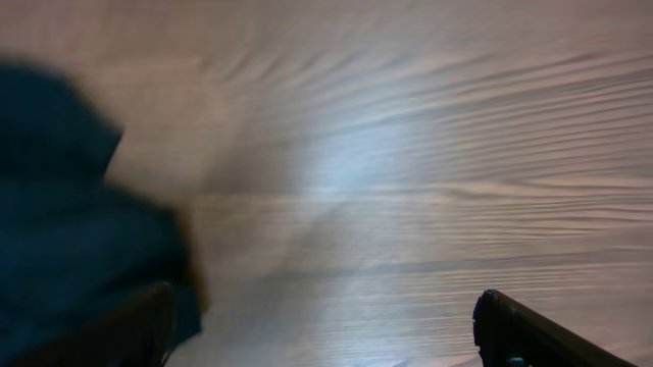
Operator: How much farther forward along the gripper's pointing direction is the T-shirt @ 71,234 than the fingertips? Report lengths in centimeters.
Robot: 14.1 cm.
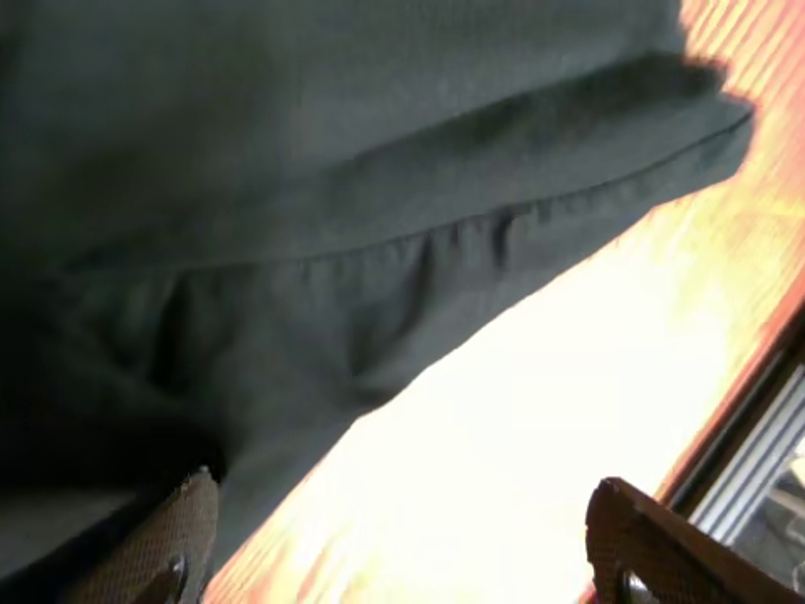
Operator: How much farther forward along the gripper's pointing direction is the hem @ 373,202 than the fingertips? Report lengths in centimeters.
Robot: 8.4 cm.
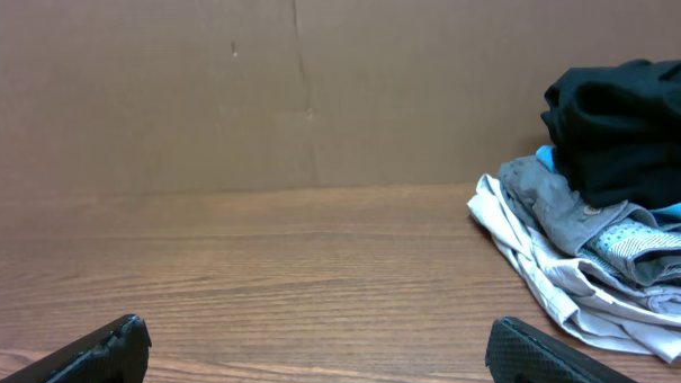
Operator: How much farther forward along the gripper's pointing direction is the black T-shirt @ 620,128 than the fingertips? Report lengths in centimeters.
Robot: 21.4 cm.
